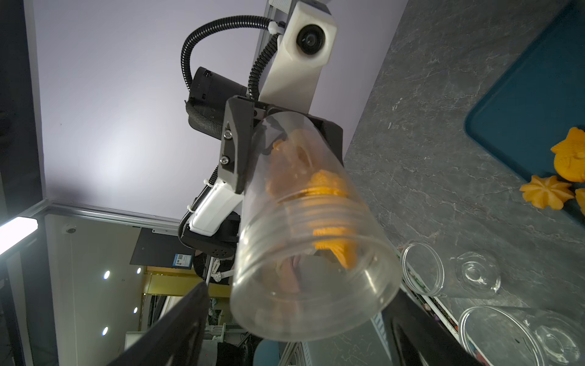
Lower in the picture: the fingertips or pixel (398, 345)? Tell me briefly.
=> In the picture, pixel (398, 345) appears lower than the fingertips.
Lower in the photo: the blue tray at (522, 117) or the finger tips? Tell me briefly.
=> The finger tips are lower in the photo.
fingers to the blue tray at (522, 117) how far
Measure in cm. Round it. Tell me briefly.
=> I'd put it at 42 cm.
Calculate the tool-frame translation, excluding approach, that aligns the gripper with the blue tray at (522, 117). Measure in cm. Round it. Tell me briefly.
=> Move 33 cm to the right and 3 cm up.
